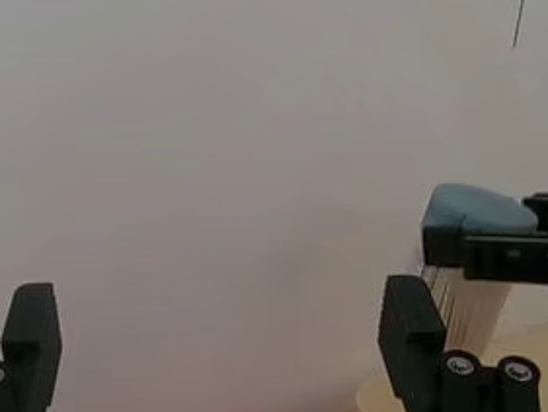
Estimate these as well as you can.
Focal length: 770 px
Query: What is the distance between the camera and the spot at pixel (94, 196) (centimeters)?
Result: roughly 42.4 cm
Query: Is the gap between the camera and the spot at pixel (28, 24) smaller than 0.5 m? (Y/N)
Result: Y
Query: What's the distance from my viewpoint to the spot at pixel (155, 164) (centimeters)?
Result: roughly 44.0 cm
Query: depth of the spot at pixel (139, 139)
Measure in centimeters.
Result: roughly 43.1 cm
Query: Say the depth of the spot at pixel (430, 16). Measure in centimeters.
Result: roughly 50.7 cm
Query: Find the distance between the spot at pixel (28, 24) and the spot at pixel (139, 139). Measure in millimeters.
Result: roughly 88 mm
